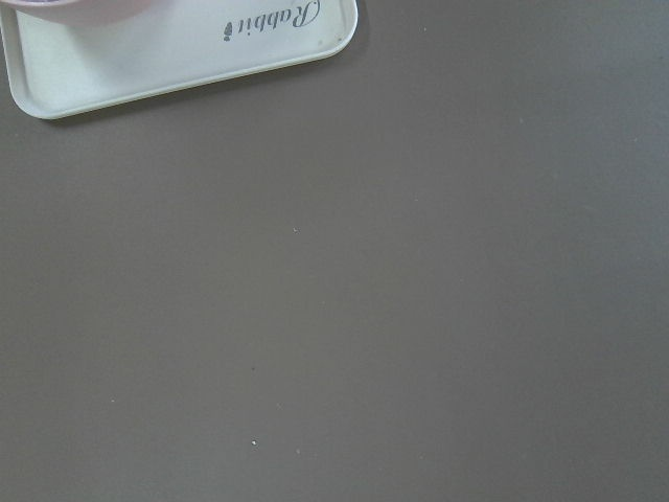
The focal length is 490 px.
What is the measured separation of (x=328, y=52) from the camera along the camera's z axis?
0.411 metres

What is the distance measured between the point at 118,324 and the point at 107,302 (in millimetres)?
21

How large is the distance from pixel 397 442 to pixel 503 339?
12.1cm

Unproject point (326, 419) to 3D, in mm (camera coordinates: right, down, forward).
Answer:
(-7, 138, 404)

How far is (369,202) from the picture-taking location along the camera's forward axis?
0.410 meters

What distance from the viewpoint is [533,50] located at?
40.8 centimetres

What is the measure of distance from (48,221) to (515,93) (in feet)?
1.364

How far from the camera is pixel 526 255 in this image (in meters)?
0.401

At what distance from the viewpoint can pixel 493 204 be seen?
0.404 metres

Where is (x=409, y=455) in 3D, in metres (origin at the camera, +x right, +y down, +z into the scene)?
(0.061, 0.165, 0.399)

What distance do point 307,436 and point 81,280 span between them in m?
0.236

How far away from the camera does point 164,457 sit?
16.11 inches

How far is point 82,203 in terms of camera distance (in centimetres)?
42.3

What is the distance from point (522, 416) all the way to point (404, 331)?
117 millimetres

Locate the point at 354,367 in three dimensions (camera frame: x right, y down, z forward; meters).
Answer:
(0.017, 0.095, 0.404)

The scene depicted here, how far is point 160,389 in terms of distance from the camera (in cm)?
41.2

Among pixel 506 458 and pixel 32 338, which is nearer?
pixel 506 458

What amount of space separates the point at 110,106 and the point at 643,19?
1.510 feet

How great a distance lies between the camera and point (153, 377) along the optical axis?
0.413 m
